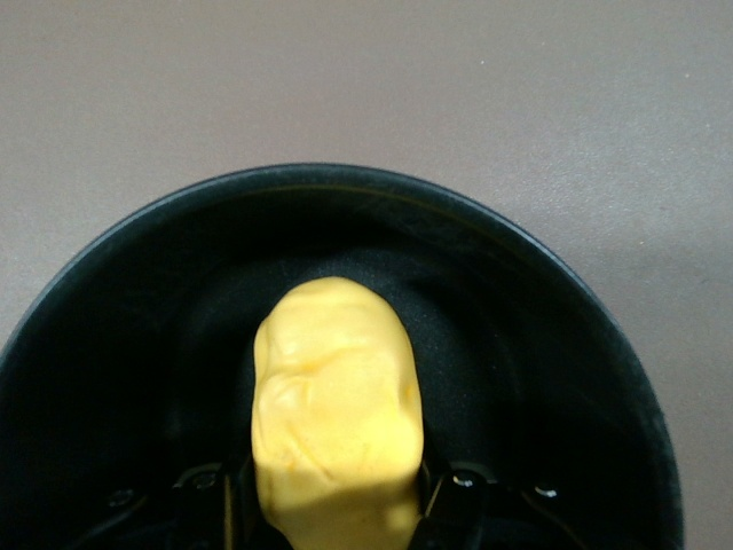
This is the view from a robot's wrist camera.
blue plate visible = No.
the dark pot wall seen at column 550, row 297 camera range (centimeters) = 11.0
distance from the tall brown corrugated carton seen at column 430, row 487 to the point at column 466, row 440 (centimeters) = Not found.
